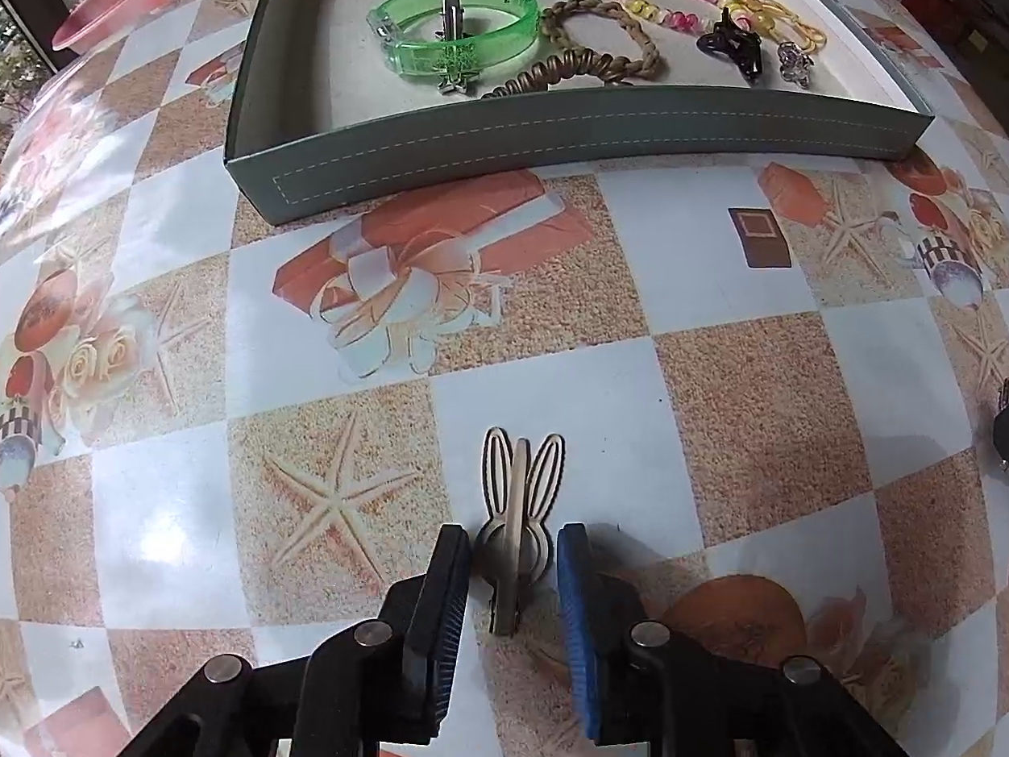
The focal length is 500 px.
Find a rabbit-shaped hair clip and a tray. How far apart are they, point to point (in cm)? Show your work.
Rabbit-shaped hair clip: at (514, 546), depth: about 12.6 cm
Tray: at (371, 135), depth: about 12.3 cm
Gap across the image: about 12.2 cm
Depth gap = 12.6 - 12.3 = 0.3 cm
Straight-line distance = sqrt(gap across the image^2 + depth gap^2) = sqrt(12.2^2 + 0.3^2) = 12.2 cm
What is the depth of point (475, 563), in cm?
12.5
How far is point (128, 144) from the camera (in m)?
0.171
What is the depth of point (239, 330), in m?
0.142
